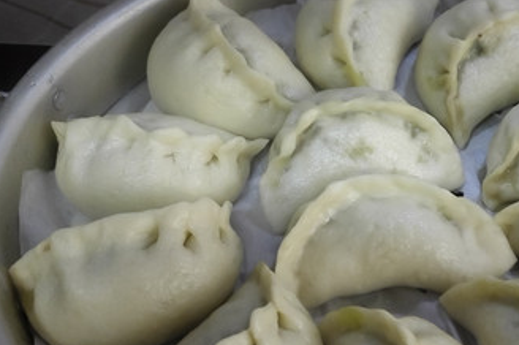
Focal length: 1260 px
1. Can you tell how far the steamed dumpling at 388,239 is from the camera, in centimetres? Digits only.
45.0
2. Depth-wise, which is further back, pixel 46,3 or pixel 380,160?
pixel 46,3
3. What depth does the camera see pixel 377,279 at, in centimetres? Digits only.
45.4
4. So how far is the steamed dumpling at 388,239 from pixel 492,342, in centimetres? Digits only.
5.4
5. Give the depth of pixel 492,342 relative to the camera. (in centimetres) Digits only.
43.0
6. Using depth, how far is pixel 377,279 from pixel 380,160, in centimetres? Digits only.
4.7
